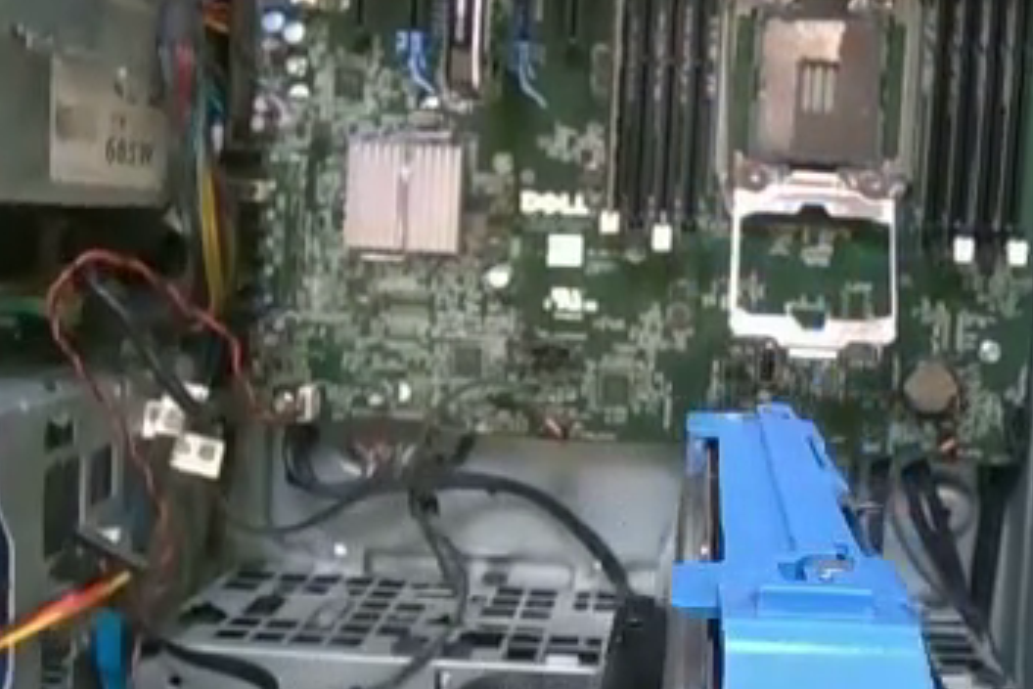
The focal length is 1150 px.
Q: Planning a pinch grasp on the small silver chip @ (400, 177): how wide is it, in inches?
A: 1.7 in
